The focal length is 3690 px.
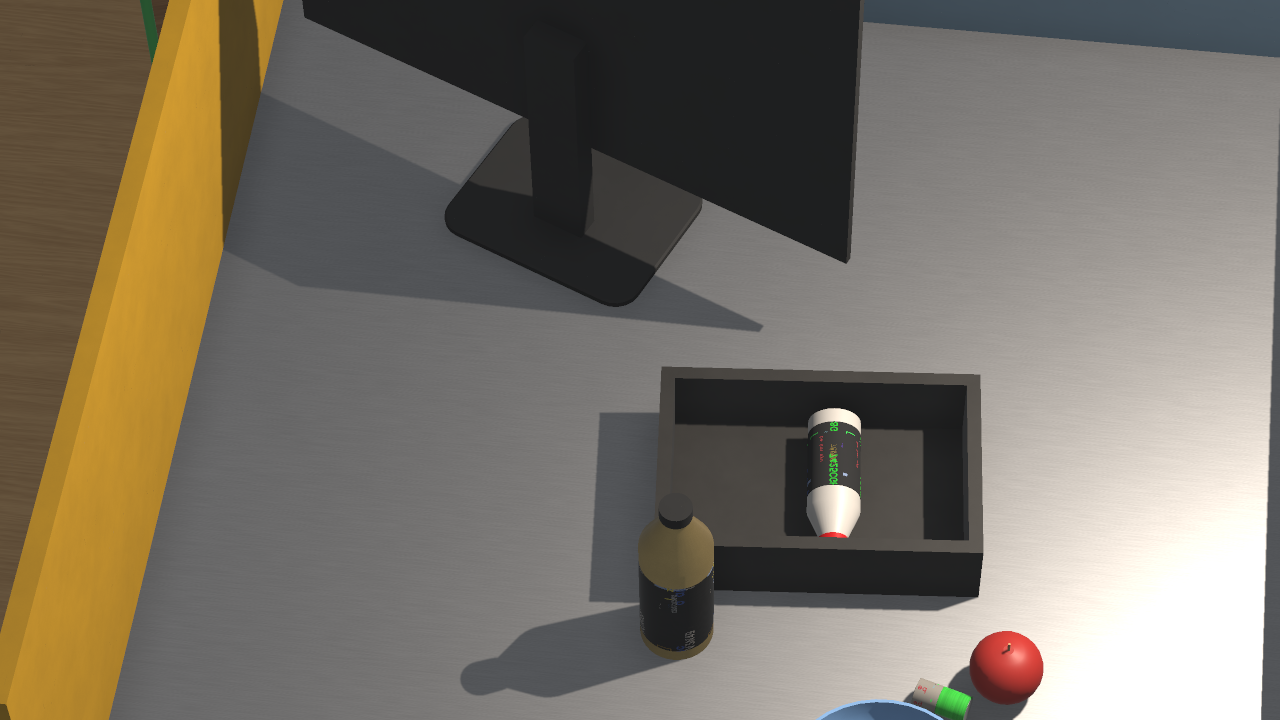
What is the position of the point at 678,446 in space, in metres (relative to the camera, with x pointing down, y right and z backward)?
(0.082, 0.037, -3.509)

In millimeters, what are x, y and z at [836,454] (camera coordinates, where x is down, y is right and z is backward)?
(88, 183, -3440)

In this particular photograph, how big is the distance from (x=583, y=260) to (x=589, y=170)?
97 mm

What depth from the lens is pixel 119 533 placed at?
3.32 metres

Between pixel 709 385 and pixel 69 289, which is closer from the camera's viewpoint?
pixel 709 385

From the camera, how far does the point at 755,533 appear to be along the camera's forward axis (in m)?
3.45

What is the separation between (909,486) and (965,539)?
0.302 ft

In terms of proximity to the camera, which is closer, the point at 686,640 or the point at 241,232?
the point at 686,640

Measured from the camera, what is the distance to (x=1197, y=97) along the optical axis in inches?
147.94

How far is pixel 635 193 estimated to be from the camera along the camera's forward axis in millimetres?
3681

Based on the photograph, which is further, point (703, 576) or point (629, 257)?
point (629, 257)

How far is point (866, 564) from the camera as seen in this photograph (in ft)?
11.06

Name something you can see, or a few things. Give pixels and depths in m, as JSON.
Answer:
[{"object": "battery", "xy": [941, 700], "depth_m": 3.316}, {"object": "bottle", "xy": [676, 581], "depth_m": 3.265}]

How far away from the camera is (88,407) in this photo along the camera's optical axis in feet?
10.34

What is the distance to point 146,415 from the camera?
3.38 metres

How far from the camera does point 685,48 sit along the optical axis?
3370 mm

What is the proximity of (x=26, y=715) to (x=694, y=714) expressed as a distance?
633 millimetres

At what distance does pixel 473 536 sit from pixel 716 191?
402mm
